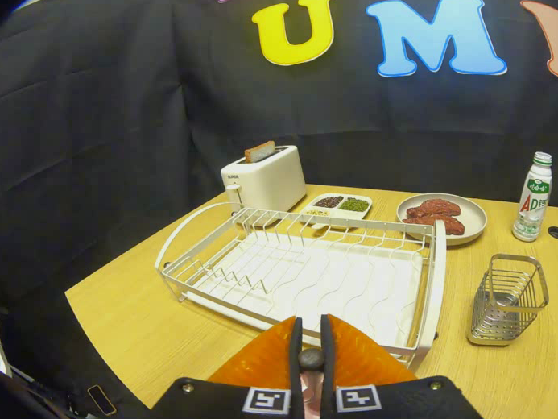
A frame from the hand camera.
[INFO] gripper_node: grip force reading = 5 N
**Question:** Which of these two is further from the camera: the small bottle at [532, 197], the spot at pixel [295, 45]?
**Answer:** the spot at pixel [295, 45]

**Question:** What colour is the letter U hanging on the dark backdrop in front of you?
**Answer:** Yellow

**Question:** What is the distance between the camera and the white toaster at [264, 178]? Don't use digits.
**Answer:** sixty centimetres

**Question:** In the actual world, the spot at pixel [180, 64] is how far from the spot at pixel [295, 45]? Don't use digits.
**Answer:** fifty-five centimetres

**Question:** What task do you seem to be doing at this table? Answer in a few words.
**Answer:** Unclear, perhaps handling kitchen items

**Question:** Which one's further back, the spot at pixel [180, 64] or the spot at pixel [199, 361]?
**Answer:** the spot at pixel [180, 64]

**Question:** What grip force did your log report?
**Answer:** 5 N

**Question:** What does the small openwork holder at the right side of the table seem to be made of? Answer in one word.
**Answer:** Metal

